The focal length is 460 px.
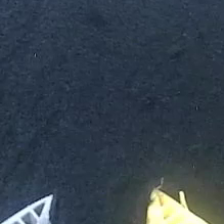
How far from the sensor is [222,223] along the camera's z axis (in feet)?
0.58

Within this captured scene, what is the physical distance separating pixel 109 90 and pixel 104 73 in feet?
0.04

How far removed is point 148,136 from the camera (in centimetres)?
20.0

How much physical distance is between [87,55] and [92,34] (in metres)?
0.02

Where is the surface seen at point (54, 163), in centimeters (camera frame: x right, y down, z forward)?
(-2.4, 2.1, 18.9)

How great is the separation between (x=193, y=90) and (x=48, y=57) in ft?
0.24

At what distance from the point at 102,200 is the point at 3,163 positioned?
4.3 centimetres

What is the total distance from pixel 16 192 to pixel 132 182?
0.05 metres

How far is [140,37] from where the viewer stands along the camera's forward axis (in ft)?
0.80

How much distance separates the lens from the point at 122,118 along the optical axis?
8.12 inches

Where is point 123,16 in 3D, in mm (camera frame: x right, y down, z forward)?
(6, -51, 253)

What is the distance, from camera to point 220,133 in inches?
8.00

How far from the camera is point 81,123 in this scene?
0.667ft

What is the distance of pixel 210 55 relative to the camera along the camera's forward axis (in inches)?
9.30

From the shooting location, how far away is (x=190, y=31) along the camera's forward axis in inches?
9.77

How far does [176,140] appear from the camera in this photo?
200 millimetres

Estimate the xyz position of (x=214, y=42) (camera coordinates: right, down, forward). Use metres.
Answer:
(0.053, -0.036, 0.243)
